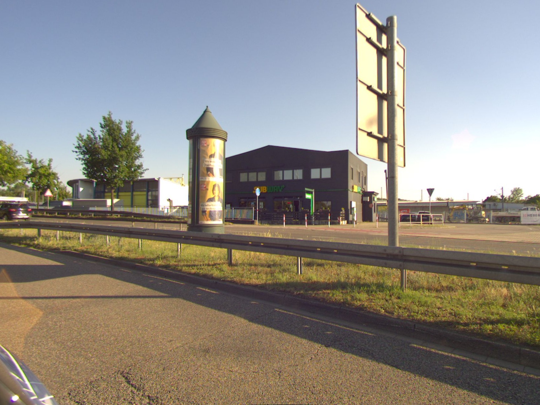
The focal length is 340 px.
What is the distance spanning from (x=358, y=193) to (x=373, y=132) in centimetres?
3159

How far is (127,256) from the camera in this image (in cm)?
957

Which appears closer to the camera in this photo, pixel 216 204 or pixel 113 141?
pixel 216 204

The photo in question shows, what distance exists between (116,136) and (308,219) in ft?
64.9

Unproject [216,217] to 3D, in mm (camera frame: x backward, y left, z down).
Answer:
(-13824, 2139, 571)

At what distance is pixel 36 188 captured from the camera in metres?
39.8

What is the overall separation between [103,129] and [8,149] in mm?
7833

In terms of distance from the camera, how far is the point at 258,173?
38.4 m

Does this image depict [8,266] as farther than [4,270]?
Yes

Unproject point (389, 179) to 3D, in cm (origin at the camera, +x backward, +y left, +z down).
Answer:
(-731, -266, -49)

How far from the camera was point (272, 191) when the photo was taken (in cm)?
3731

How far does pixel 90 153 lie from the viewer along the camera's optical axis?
32.2 meters

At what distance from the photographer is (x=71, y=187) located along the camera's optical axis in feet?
196

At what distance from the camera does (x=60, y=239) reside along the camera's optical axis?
14566 mm

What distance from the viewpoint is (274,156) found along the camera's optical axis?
37.5m

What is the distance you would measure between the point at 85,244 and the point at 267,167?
86.2 ft

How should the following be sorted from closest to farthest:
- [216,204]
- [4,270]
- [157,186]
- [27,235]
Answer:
1. [4,270]
2. [216,204]
3. [27,235]
4. [157,186]

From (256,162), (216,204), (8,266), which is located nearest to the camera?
(8,266)

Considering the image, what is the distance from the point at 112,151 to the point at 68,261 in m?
25.8

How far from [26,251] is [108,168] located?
872 inches

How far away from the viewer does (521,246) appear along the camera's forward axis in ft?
41.8

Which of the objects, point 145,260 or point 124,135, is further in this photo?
point 124,135

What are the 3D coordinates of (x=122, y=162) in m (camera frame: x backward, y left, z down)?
(-32.27, 13.80, -3.69)
